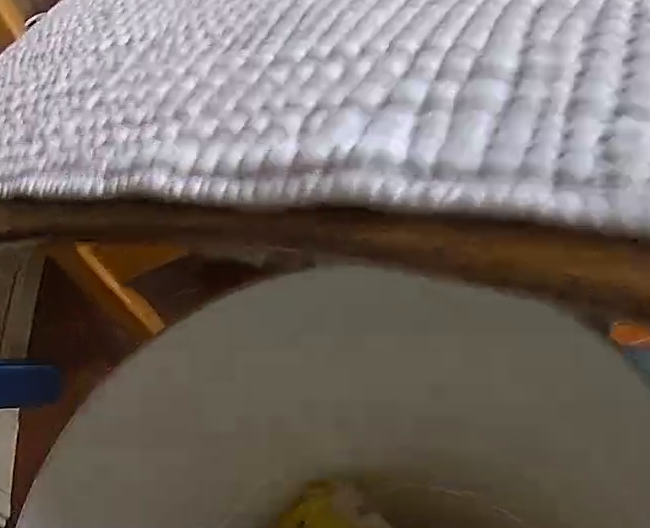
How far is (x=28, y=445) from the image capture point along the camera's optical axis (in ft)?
4.33

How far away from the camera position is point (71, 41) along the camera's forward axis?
0.31 meters

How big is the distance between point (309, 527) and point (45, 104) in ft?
0.79

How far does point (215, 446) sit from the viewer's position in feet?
0.93

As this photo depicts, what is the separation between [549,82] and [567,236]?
0.05 meters

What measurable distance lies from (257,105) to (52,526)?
18.8 cm

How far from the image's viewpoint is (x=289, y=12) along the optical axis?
218 mm

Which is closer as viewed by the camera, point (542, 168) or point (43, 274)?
point (542, 168)

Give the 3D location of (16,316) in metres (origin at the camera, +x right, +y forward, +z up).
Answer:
(-0.853, 1.567, -0.092)

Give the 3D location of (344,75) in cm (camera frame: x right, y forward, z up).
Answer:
(0.4, 16.9, 5.3)

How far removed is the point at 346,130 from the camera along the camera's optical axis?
14.7 centimetres

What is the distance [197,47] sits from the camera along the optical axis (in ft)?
0.74

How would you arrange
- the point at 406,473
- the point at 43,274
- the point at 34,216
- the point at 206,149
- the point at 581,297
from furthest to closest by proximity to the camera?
the point at 43,274 > the point at 406,473 > the point at 34,216 > the point at 206,149 > the point at 581,297

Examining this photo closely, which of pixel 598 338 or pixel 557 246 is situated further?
pixel 598 338

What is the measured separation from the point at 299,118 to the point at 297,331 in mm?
115

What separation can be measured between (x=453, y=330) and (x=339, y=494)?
13.3cm

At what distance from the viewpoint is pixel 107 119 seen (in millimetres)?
209

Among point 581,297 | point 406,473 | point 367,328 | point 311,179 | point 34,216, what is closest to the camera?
point 581,297

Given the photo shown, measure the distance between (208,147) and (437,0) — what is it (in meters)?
0.09

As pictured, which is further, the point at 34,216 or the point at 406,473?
the point at 406,473

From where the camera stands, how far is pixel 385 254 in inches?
5.45

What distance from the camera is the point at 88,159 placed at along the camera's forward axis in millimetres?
193

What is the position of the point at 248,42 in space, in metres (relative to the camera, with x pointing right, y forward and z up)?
(-0.029, 0.209, 0.079)
